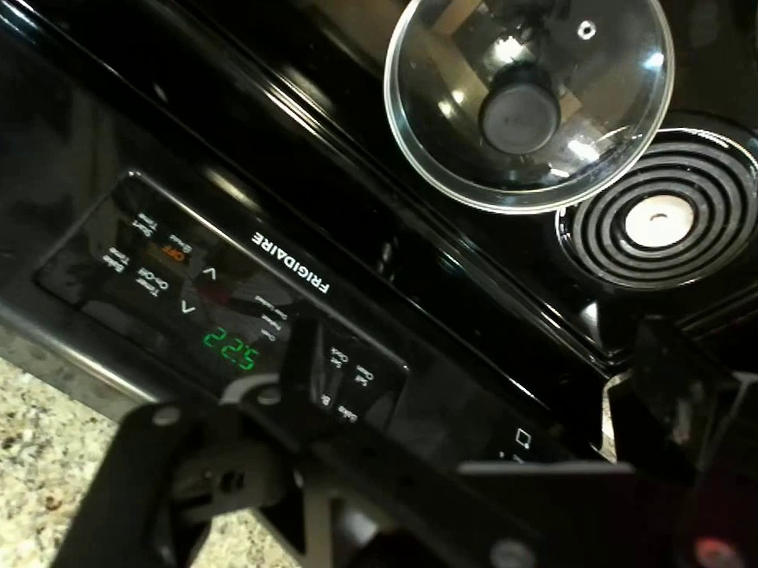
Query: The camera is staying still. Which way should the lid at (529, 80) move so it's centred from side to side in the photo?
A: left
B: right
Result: A
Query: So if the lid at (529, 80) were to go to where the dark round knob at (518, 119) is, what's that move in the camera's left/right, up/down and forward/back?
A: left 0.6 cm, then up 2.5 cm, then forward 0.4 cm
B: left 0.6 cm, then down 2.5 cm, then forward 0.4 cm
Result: B
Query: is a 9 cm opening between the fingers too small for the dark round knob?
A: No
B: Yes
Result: A
